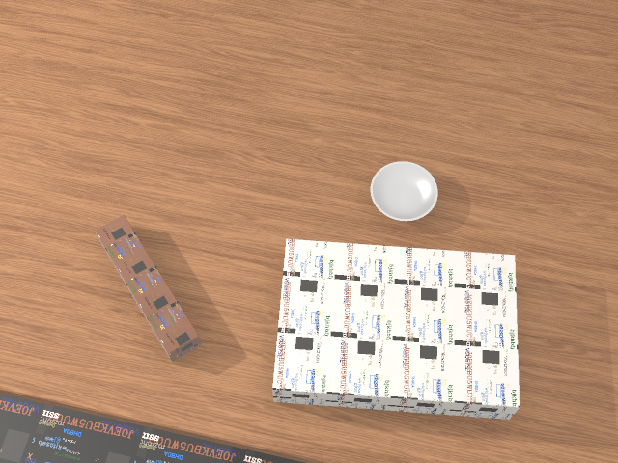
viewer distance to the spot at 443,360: 1086 millimeters.
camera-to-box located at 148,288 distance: 1150 millimeters.
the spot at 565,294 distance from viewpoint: 1192 millimeters.
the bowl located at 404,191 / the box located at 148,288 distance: 384 millimeters.
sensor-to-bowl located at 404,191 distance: 1253 millimeters.
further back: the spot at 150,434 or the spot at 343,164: The spot at 150,434.
